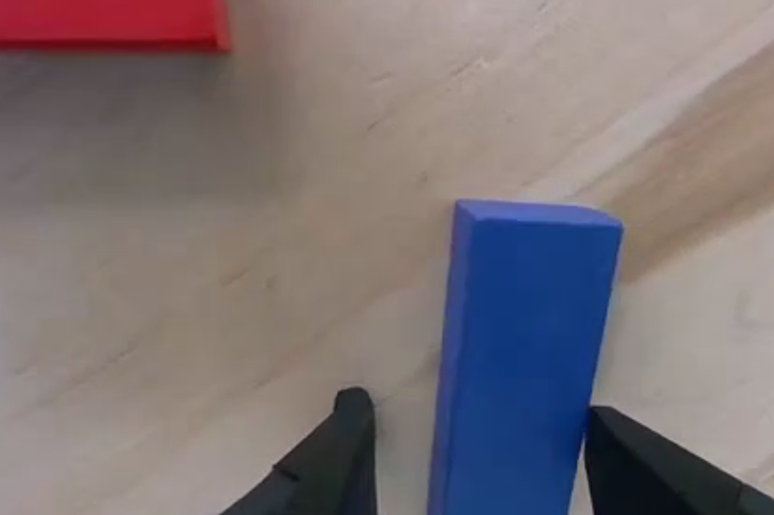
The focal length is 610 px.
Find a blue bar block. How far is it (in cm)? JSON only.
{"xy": [535, 250], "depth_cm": 9.0}
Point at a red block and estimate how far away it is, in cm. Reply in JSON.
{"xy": [38, 19], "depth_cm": 7.1}
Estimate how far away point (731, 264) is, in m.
0.112
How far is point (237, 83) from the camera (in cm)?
8.5
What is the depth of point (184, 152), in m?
0.087
